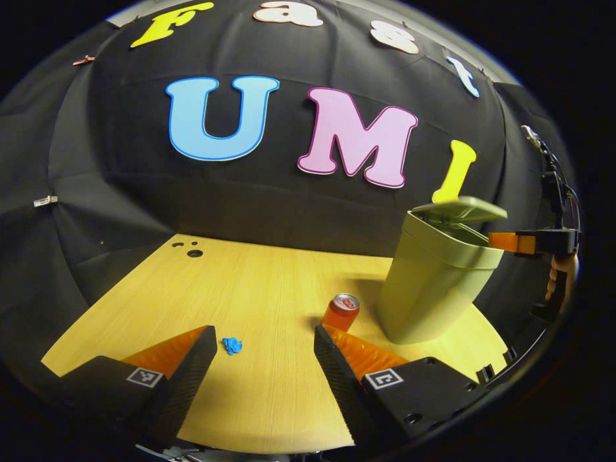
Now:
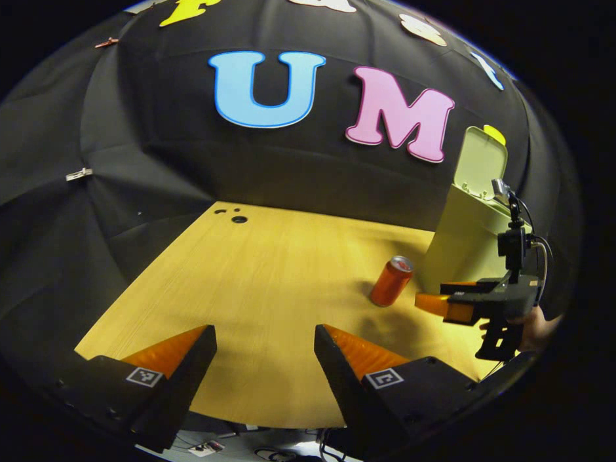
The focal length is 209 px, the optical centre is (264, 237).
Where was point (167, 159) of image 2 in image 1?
[127, 190]
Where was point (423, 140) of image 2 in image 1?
[381, 165]
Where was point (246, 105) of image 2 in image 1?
[198, 137]
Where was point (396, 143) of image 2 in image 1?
[351, 170]
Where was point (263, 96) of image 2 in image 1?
[214, 127]
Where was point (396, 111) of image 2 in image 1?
[352, 135]
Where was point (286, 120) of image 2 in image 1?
[237, 152]
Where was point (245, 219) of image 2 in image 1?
[201, 252]
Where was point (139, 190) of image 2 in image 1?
[101, 220]
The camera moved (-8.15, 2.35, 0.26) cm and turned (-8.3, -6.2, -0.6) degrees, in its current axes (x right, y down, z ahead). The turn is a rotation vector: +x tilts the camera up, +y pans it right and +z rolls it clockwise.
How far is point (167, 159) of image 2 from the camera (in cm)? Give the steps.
Match in image 1: (127, 190)
Lens distortion: too large to triangulate
Depth by eye: about 65.6 cm
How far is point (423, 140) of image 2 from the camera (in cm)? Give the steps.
Match in image 1: (381, 165)
Lens distortion: too large to triangulate
Depth by eye: about 45.8 cm
